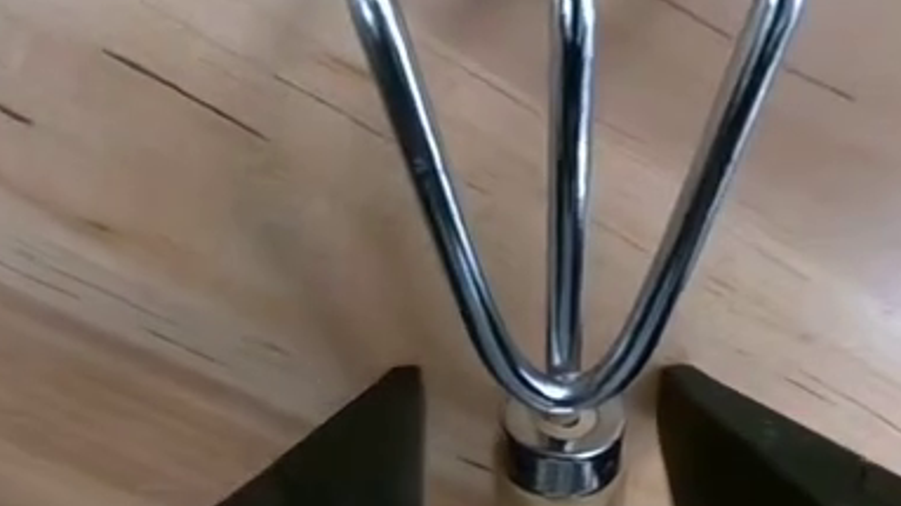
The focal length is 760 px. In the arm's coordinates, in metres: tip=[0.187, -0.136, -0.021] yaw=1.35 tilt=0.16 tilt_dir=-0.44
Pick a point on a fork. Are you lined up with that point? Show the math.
Fork: at (563, 288)
Where the gripper would land: (557, 392)
Error right in the image ≈ -0.001 m
Error up in the image ≈ 0.026 m
Image right, in the arm's axes = (cos(yaw), sin(yaw)) = (cos(1.35), sin(1.35)) = (0.219, 0.976)
Image up, in the arm's axes = (-sin(yaw), cos(yaw)) = (-0.976, 0.219)
Move = error right × image right + error up × image up = -0.001 × (0.219, 0.976) + 0.026 × (-0.976, 0.219) = (-0.026, 0.005) m
Target = tip + move = (0.187, -0.136) + (-0.026, 0.005) = (0.161, -0.131) m
Distance to move = √((-0.026)² + 0.005²) = 0.026 m
Lined up (within 0.02 m)? 0.026 ≥ 0.02, so no
